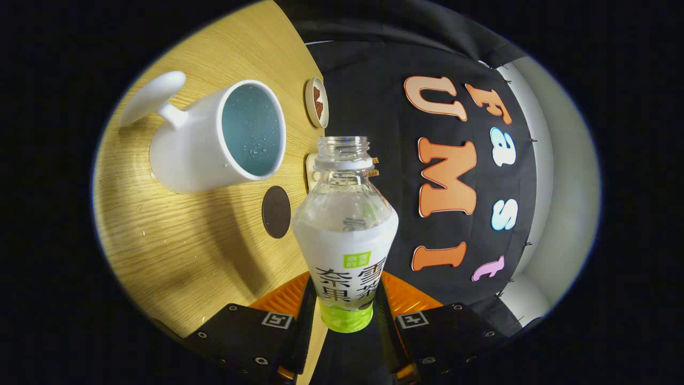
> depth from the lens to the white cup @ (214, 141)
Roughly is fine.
5 cm
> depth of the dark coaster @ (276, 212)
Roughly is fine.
27 cm
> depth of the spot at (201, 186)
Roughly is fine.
8 cm
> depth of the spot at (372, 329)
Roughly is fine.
70 cm
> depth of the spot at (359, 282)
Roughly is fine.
9 cm
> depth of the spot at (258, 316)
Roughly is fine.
6 cm
